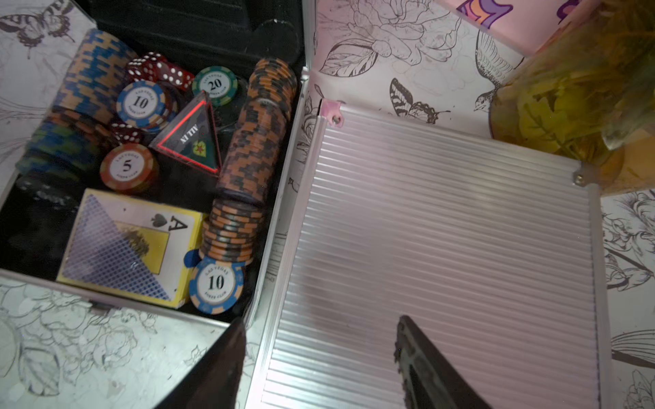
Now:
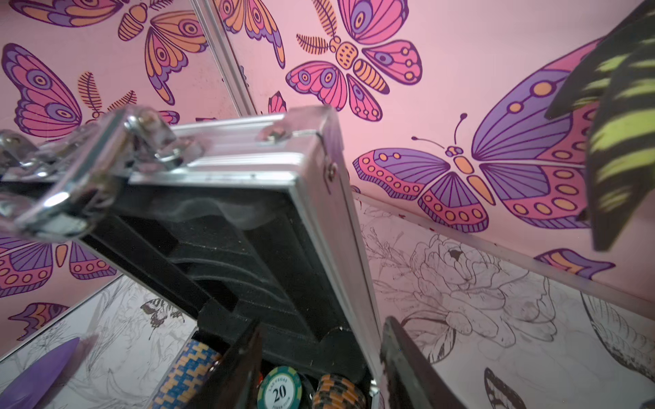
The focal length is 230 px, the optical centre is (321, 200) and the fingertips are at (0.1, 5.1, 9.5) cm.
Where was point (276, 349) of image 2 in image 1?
[205, 40]
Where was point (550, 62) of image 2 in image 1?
out of view
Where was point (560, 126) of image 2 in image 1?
out of view
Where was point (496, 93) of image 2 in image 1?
out of view
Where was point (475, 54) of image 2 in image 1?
out of view
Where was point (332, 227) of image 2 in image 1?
out of view
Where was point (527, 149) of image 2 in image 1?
out of view
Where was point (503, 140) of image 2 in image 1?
out of view
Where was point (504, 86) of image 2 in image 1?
out of view
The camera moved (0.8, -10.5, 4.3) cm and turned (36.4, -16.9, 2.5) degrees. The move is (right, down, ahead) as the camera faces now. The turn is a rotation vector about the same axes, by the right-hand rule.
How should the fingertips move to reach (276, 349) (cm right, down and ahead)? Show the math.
Same point in image 1: (205, 40)
Lens distortion: small, but non-square pixels can throw off triangulation
Depth by eye ≈ 21.3 cm
Right of the camera ≈ -4.2 cm
Down from the camera ≈ 12.9 cm
Offset = (right, down, depth) - fingertips = (-4.2, 12.9, 21.3) - (0.1, 5.1, 9.5) = (-4.3, 7.8, 11.8) cm
Would the fingertips close on that exact spot? no
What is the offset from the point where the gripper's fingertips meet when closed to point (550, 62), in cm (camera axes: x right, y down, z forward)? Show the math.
Same point in image 1: out of view, so can't triangulate
Depth by eye ≈ 19.1 cm
Right of the camera ≈ 19.1 cm
Down from the camera ≈ -10.8 cm
Offset = (right, down, depth) - fingertips = (19.1, -10.8, 19.1) - (0.1, 5.1, 9.5) = (19.0, -15.9, 9.6) cm
Would the fingertips close on that exact spot? no
